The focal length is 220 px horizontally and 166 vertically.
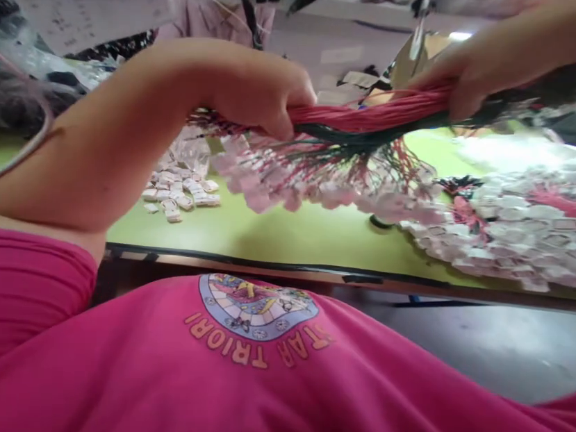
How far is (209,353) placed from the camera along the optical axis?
6.09 inches

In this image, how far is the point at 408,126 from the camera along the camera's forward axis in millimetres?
272

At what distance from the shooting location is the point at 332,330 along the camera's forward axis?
0.20 metres

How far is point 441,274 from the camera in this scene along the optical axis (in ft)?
1.72

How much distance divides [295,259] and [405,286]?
0.785 ft

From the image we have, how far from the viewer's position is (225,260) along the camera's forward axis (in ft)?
1.25

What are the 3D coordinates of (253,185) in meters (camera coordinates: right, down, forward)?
(-0.044, -0.048, 0.259)

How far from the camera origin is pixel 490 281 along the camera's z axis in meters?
0.60

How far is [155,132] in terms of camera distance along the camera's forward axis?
0.483 feet

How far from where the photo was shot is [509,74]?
0.699 ft

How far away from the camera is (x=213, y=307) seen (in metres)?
0.20

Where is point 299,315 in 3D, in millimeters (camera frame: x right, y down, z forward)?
(8, 115, 193)

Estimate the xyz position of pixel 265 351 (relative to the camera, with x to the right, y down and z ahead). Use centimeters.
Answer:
(-1.9, 14.9, 17.6)

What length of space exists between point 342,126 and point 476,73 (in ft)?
0.31
